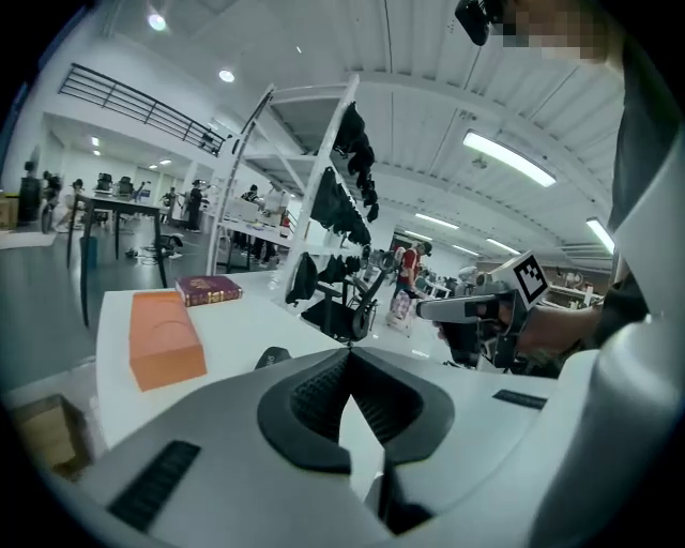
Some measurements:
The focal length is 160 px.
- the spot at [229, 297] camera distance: 53.6 cm
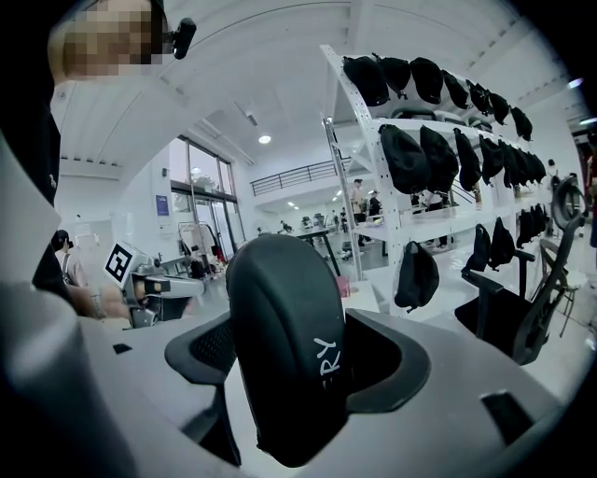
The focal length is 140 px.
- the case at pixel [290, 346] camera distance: 6.6 cm
